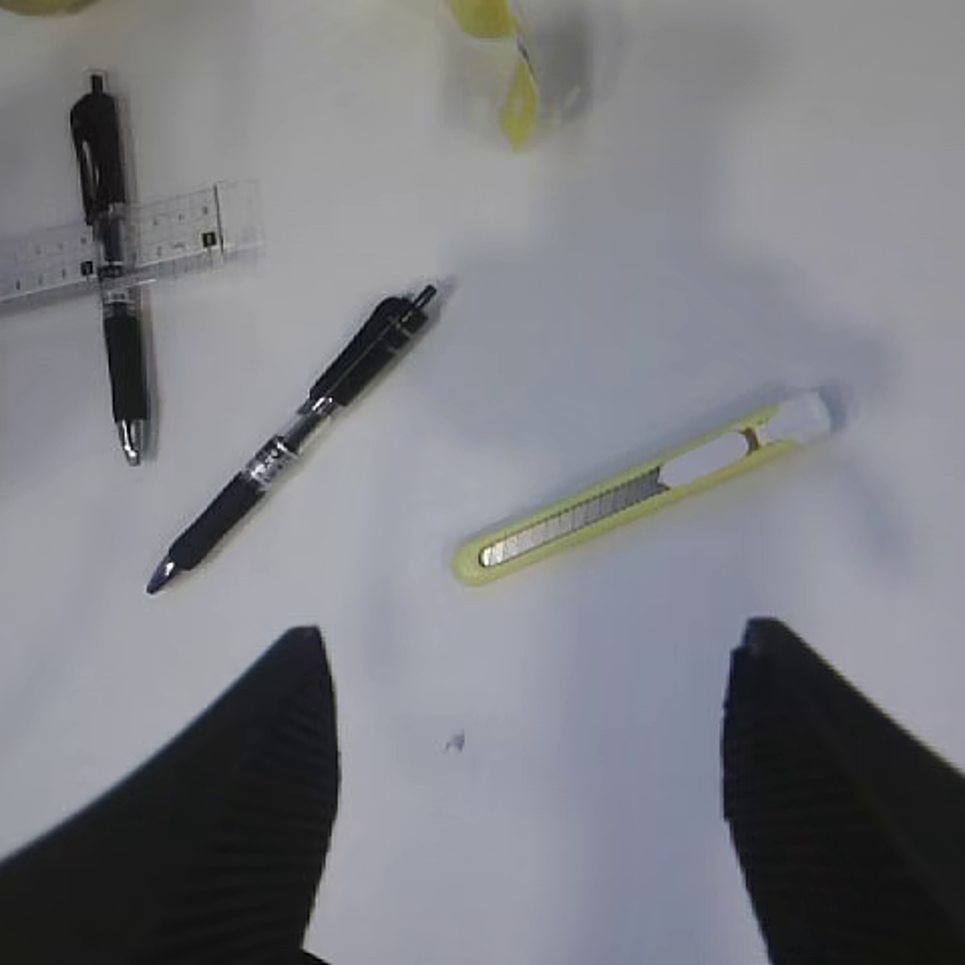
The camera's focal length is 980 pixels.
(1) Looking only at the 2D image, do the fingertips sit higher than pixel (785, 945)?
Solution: yes
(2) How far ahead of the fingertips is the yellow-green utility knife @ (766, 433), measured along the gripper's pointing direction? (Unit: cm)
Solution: 16.8 cm
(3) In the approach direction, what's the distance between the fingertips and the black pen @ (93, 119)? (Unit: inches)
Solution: 11.4 in
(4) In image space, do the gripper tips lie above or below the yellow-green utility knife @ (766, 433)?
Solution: below
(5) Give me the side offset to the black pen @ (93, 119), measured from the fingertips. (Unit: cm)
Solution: 15.3 cm left
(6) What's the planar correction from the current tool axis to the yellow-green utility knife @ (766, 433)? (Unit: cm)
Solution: 7.6 cm right / 4.6 cm down
